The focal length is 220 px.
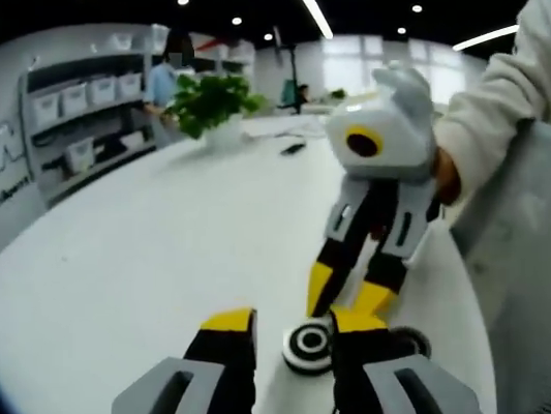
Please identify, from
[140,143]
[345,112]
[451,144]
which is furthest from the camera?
[140,143]

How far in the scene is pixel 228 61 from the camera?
10.604 ft

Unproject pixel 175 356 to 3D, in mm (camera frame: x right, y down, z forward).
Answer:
(-84, 121, 135)

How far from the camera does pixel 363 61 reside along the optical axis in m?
3.550

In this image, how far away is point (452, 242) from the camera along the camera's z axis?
20.7 cm

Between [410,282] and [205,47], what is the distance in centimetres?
432.1

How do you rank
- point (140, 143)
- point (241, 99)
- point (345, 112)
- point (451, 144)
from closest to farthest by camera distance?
point (345, 112) < point (451, 144) < point (241, 99) < point (140, 143)

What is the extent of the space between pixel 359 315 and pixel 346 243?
0.080m

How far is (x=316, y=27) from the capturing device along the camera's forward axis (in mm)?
3501

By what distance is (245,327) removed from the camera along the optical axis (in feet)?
0.280

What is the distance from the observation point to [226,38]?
3359 millimetres

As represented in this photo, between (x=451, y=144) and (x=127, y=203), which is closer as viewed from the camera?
(x=451, y=144)

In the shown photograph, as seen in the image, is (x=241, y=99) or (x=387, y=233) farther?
(x=241, y=99)

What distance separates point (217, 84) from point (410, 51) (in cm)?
479.0

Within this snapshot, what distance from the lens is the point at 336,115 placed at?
13.8 centimetres

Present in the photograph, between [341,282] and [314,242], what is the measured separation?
0.087 m

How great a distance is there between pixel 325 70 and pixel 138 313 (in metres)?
4.922

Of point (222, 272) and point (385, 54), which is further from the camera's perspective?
point (385, 54)

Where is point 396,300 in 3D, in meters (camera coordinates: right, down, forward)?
(0.106, 0.084, 0.161)

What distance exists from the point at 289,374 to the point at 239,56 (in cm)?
480.4

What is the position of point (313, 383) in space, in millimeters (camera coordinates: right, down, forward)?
(24, 120, 112)

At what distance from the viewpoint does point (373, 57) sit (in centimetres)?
343.9

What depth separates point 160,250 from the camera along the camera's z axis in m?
0.267
